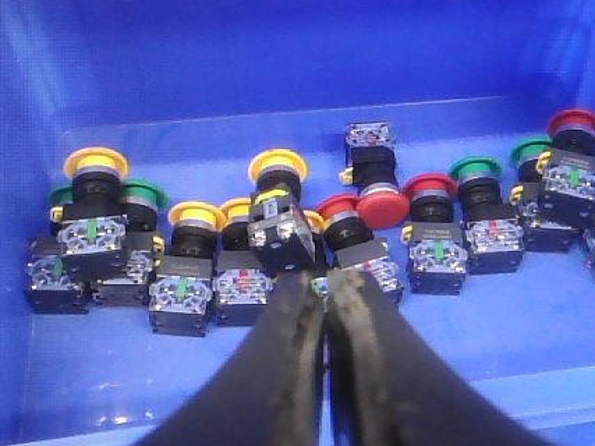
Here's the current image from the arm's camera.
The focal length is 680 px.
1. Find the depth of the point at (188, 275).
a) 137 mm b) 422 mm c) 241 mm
b
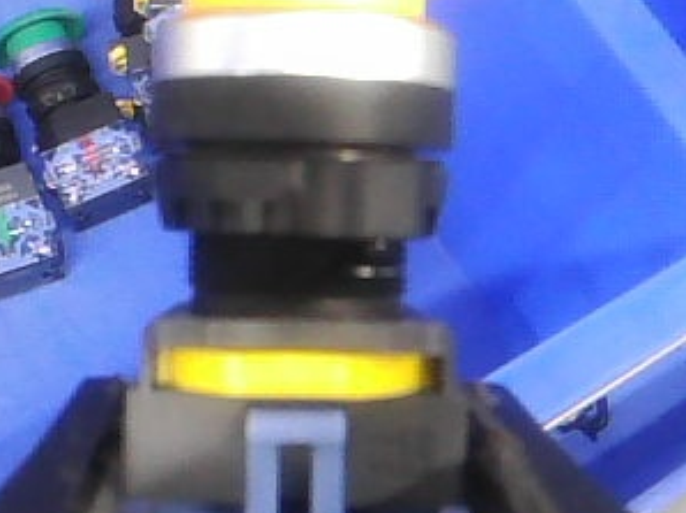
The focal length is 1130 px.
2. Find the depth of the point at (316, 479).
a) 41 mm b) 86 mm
b
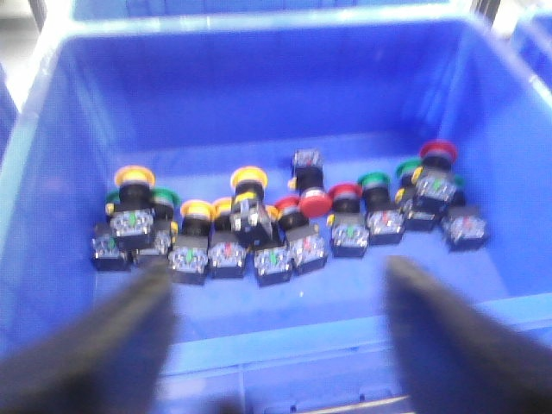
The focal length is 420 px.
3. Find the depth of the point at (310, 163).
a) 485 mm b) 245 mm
a
